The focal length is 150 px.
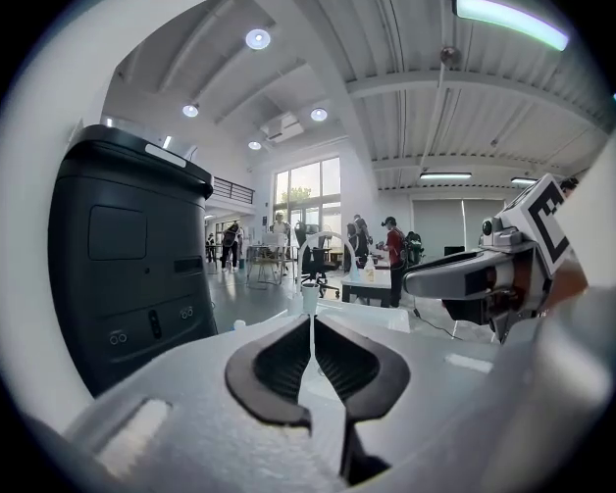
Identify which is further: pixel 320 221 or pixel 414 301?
pixel 320 221

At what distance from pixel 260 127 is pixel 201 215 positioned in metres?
5.721

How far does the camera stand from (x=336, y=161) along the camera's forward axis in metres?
4.786

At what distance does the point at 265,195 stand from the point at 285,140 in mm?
2371

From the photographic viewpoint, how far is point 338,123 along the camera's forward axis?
391.3 cm

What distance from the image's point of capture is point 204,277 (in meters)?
0.497

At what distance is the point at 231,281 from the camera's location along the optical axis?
9.344 ft

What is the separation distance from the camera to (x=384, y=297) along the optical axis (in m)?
1.063

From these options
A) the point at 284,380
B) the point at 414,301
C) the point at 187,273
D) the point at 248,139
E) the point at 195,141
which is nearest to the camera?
the point at 284,380

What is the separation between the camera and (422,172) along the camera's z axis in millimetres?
2555

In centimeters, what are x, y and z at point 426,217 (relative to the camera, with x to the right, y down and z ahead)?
(332.6, -81.7, 347.6)

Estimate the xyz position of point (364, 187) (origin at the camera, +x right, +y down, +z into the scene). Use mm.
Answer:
(1771, -1849, 4297)

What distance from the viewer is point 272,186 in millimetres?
5788

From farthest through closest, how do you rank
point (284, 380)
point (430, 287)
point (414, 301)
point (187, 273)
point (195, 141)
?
point (195, 141) > point (414, 301) > point (187, 273) > point (430, 287) > point (284, 380)

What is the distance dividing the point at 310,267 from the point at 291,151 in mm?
4608

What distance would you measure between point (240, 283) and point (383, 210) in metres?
4.228

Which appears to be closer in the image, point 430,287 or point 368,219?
point 430,287

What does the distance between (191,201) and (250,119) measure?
18.698 ft

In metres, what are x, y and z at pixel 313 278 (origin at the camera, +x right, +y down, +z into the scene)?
(0.092, 0.553, 2.490)

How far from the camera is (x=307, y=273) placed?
95.29 inches

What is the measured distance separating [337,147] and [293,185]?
2213mm

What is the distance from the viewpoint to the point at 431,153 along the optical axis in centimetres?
205.0
